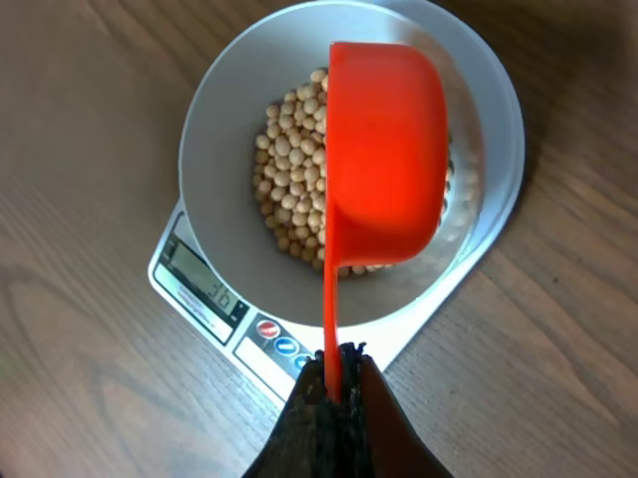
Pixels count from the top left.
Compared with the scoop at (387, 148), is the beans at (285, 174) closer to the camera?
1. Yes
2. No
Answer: 2
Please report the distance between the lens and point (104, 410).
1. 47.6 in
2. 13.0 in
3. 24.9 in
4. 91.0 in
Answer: 2
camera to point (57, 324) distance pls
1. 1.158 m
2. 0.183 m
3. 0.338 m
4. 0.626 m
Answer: 3
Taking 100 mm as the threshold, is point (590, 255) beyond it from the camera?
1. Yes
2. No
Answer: 1
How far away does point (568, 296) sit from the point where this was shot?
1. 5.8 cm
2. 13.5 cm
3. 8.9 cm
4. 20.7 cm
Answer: 4
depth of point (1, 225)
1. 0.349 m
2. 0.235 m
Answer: 1
